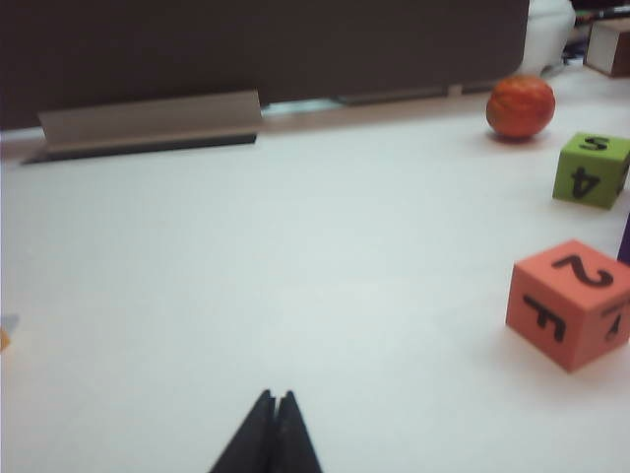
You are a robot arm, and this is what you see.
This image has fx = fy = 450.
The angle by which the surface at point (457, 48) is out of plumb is 6 degrees.
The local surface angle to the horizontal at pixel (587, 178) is 88 degrees.
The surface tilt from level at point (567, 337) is 89 degrees.
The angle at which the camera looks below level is 32 degrees.
